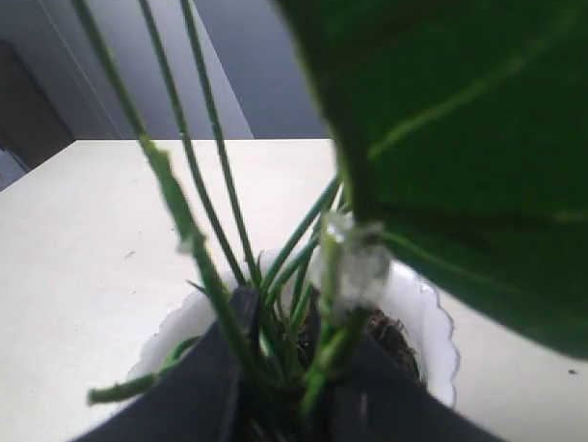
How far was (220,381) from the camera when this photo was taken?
0.077m

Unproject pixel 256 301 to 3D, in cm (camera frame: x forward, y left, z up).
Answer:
(10.8, 0.8, -1.8)

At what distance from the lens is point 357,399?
0.241 ft

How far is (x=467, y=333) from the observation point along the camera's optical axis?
0.230m

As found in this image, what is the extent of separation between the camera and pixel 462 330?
9.15 inches

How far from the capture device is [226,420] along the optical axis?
0.219 feet

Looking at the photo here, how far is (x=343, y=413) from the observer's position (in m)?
0.071

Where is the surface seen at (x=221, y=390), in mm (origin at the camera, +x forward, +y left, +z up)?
(75, 11, -26)

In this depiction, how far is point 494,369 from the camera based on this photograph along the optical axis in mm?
212

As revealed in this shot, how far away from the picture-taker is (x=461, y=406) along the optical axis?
207 mm

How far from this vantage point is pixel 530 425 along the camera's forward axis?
0.626 feet

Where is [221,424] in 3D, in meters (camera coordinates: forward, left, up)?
(0.065, 0.010, -0.027)

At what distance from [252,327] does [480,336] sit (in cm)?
16.3
